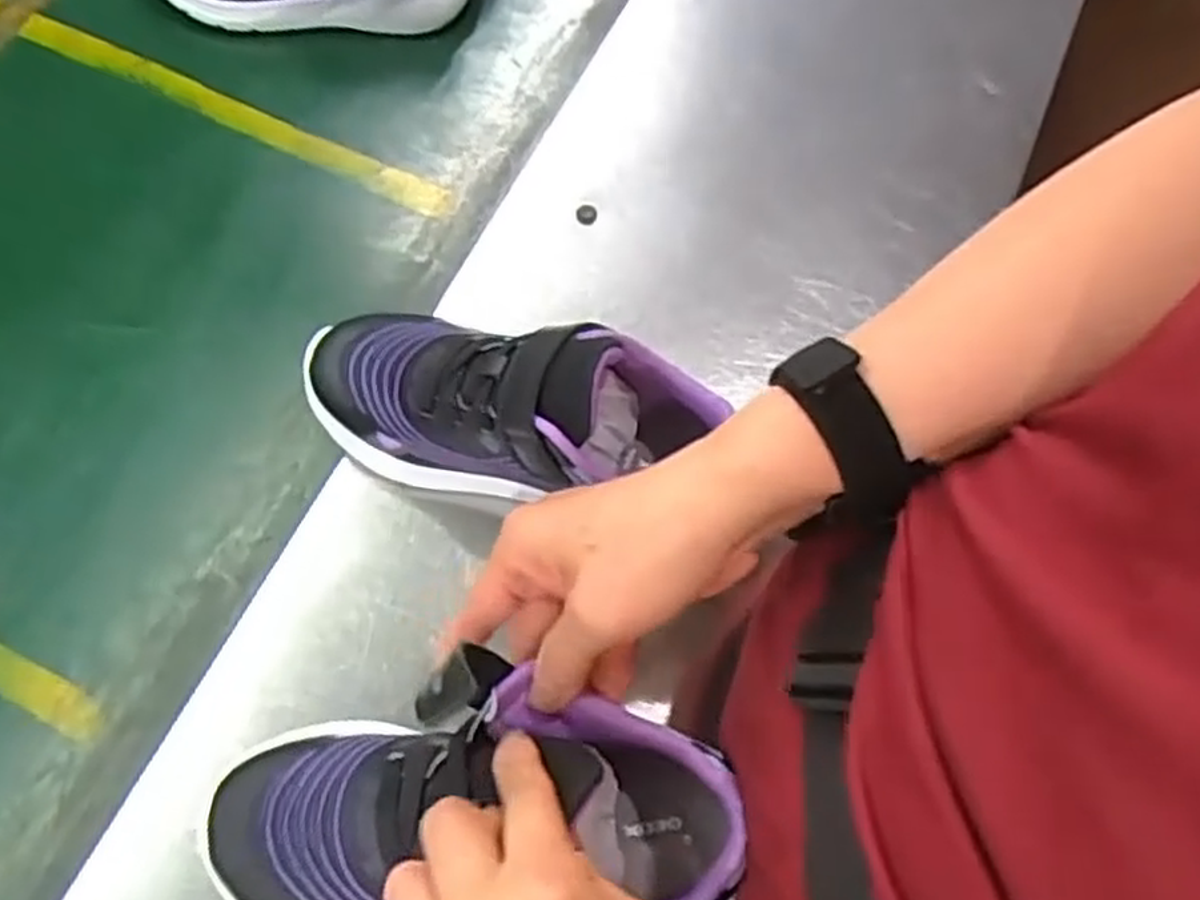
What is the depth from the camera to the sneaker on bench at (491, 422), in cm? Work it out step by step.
Edges: (304, 390), (732, 412)
Real size across the line of sight ~ 20.4 cm
Apparent size = sqrt((732 - 304)**2 + (412 - 390)**2) = 429 px
Focal length ~ 970 px
Distance = focal length * real size / apparent size = 970 * 20.4 / 429 = 46.1 cm
